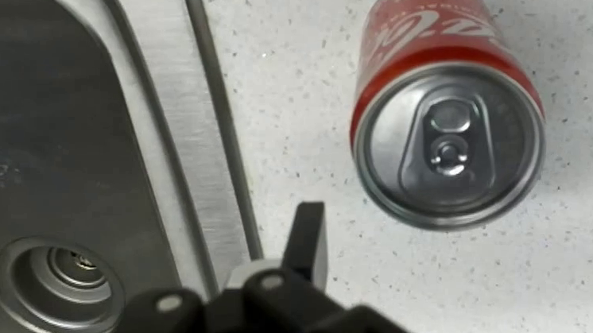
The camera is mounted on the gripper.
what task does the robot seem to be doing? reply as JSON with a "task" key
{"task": "probably reaching for the soda can on the counter by the sink"}
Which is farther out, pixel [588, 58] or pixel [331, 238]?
pixel [331, 238]
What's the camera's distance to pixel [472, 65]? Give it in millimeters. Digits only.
149
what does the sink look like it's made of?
stainless steel
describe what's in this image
A red and silver soda can sits on a speckled white countertop beside a metal sink with a drain, with part of a black gripper visible at the bottom edge.
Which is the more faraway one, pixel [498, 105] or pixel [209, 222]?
pixel [209, 222]
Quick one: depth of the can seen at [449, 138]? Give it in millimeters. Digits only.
159
